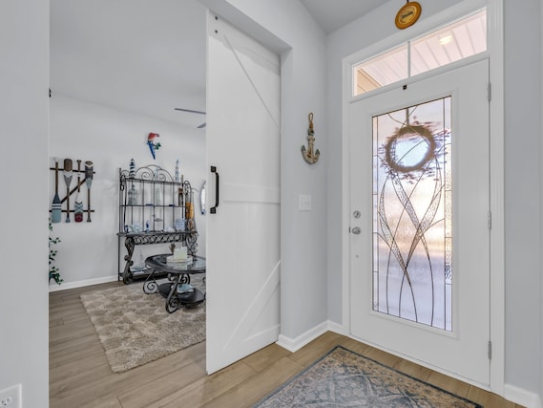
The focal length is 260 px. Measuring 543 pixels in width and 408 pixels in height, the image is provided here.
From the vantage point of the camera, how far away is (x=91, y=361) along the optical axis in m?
1.83

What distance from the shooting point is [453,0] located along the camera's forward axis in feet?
5.85

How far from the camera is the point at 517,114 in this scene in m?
1.54

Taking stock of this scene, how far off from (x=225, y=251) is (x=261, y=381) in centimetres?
85

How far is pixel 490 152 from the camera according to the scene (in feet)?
5.35

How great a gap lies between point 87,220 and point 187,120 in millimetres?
2306

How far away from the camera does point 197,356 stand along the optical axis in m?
1.92

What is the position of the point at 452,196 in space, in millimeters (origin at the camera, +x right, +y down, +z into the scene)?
(1202, -51, 1771)

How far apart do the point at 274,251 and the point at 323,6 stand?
2.09 m

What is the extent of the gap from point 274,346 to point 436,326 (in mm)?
1182

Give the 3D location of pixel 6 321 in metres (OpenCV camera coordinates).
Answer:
(-0.97, 0.43, 0.91)

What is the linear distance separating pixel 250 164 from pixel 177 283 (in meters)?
1.70

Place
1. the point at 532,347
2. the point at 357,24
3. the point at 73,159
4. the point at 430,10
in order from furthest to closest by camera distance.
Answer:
the point at 73,159
the point at 357,24
the point at 430,10
the point at 532,347

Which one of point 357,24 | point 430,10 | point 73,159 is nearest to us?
point 430,10

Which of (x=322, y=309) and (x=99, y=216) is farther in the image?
(x=99, y=216)

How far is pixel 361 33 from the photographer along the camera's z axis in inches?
87.8

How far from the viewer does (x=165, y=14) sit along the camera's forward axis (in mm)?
2161

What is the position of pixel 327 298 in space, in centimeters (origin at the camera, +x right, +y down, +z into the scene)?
(51, 87, 241)

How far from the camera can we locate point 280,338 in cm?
213

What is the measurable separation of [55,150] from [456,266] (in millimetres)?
4737

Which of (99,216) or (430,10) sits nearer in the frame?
(430,10)

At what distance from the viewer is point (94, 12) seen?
2.10m
